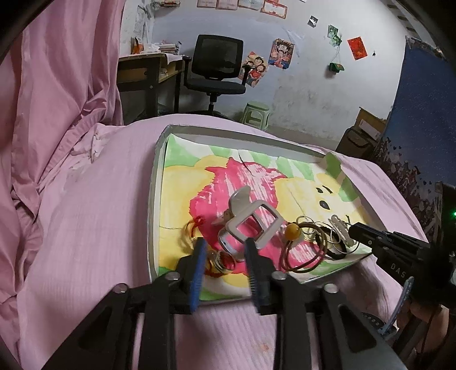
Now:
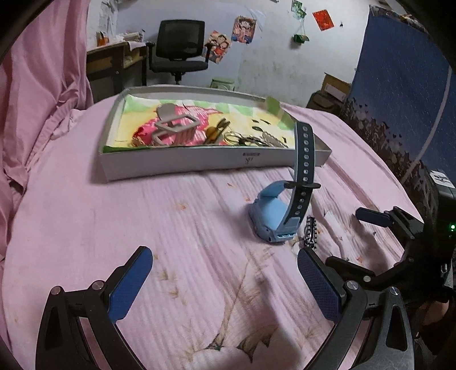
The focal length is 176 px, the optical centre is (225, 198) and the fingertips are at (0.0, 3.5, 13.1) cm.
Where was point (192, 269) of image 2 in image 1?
out of view
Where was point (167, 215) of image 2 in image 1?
[249, 359]
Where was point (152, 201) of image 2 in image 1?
[231, 345]
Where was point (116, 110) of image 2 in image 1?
[157, 166]
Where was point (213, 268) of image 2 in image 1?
out of view
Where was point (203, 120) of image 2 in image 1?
[271, 193]
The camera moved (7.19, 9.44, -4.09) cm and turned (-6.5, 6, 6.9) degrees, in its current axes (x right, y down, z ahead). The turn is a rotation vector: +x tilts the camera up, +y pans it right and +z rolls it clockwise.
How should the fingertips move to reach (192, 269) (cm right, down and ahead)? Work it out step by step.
Same point in image 1: out of view, so can't triangulate
Estimated depth ~ 11.4 cm
Right of the camera ~ -2.3 cm
Down from the camera ~ 5.0 cm
Offset = (right, down, depth) - fingertips = (-2.3, 5.0, 11.4) - (0.0, 3.5, 13.1) = (-2.3, 1.5, -1.7) cm
Between the fingers? maybe
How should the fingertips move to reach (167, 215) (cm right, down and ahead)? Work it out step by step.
Same point in image 1: (249, 359)
Lens distortion: too large to triangulate
Estimated depth ~ 14.5 cm
Right of the camera ~ -4.9 cm
Down from the camera ~ 1.5 cm
Offset = (right, down, depth) - fingertips = (-4.9, 1.5, 14.5) - (0.0, 3.5, 13.1) = (-4.9, -2.0, 1.4) cm
Between the fingers? no
